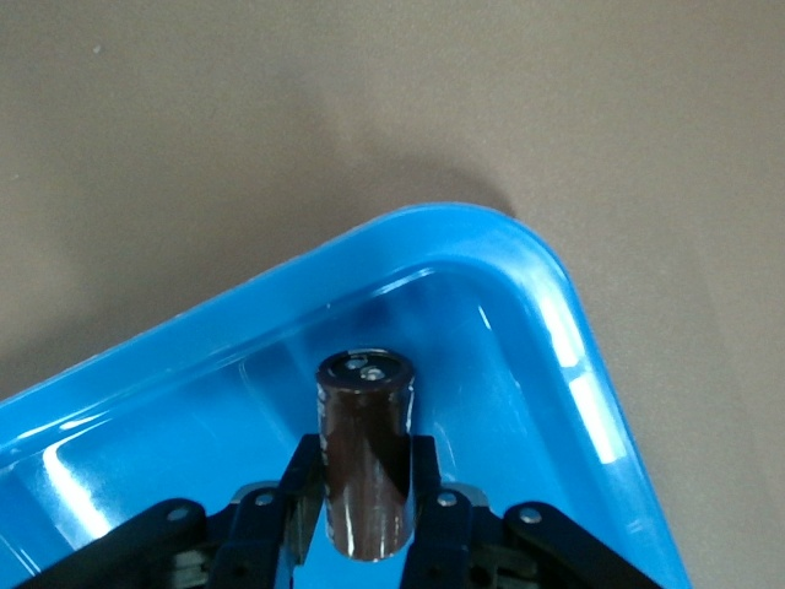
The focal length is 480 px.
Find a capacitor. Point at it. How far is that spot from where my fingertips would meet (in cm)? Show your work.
Where the fingertips would meet: at (366, 479), depth ~ 16.4 cm
Capacitor: at (364, 455), depth ~ 13.8 cm
Ahead = object depth - fingertip depth = 13.8 - 16.4 = -2.6 cm
Right of the fingertips ~ 0.1 cm
Down from the fingertips ~ -1.7 cm
Total distance = sqrt(ahead**2 + right**2 + down**2) = sqrt((-2.6)**2 + 0.1**2 + (-1.7)**2) = 3.1 cm
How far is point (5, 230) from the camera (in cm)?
15.6
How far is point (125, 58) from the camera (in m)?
0.14
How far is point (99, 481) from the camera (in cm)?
18.2
